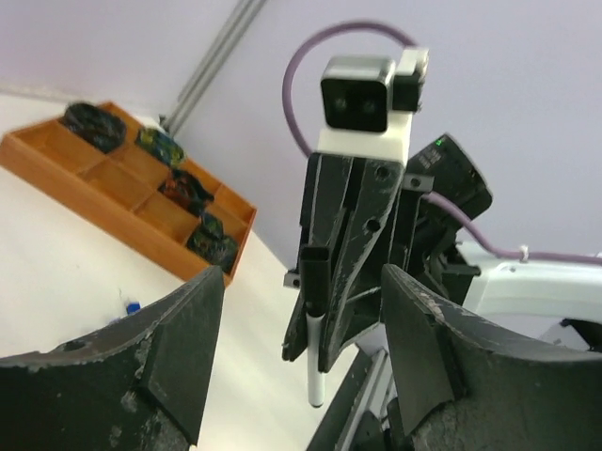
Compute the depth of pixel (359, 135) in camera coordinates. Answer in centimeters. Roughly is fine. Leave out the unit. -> 24
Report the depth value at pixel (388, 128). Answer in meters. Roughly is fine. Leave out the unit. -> 0.24
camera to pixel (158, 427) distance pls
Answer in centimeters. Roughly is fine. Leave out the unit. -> 8
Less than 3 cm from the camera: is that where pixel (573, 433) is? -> no
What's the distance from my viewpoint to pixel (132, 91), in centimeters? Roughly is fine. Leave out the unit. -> 76
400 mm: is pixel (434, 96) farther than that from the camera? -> yes
